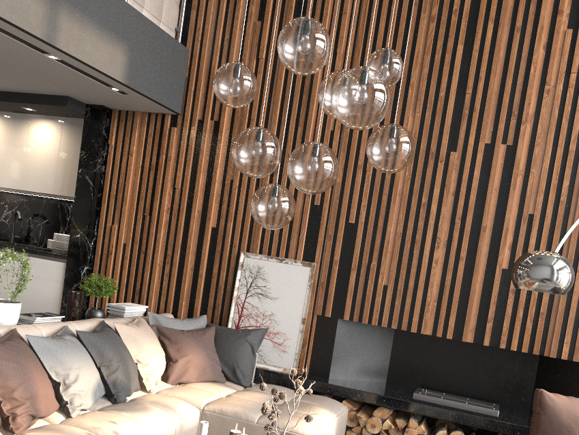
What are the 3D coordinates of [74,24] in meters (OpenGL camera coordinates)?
(-1.50, 1.33, -4.47)

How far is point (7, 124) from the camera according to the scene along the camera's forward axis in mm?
6674

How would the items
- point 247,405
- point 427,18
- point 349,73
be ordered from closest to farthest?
point 349,73, point 247,405, point 427,18

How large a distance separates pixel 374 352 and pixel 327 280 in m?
0.81

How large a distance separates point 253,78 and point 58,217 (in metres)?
4.93

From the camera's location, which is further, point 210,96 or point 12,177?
point 12,177

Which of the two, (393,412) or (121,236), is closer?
(393,412)

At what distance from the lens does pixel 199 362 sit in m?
4.61

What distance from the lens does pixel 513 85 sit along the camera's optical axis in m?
4.88

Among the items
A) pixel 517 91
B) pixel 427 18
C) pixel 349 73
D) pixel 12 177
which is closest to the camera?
pixel 349 73

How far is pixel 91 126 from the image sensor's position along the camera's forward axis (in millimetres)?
6050

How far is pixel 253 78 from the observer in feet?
8.53

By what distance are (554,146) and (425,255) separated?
51.0 inches

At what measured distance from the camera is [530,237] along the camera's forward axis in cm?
469

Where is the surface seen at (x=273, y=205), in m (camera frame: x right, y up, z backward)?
(-0.08, 0.06, -3.06)

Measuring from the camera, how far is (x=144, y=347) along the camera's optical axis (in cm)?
428

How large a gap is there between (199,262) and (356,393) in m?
1.93

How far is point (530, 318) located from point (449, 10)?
2592 millimetres

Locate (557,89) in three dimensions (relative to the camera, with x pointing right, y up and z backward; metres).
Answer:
(2.08, 0.99, -4.74)

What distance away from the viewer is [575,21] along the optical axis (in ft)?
15.7

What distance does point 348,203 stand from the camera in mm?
5231

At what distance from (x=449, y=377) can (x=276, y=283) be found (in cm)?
178

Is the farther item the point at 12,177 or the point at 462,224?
the point at 12,177
